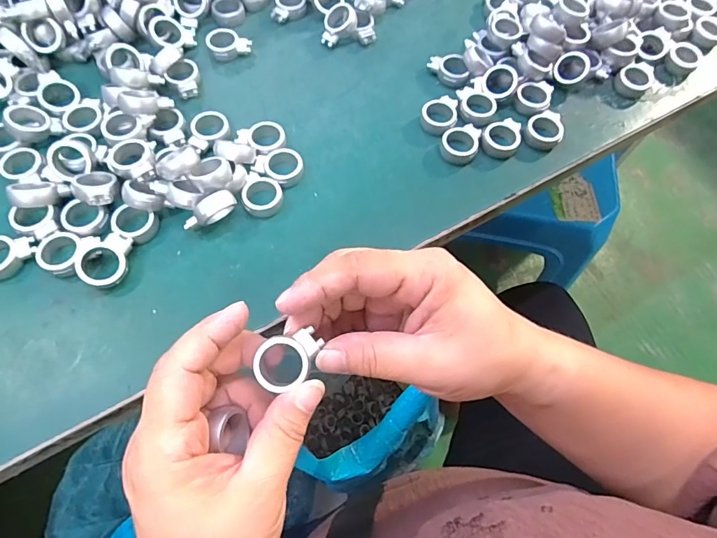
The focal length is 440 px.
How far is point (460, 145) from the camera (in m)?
0.308
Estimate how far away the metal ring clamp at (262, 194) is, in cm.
28.8
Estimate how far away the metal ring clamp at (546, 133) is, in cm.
32.1
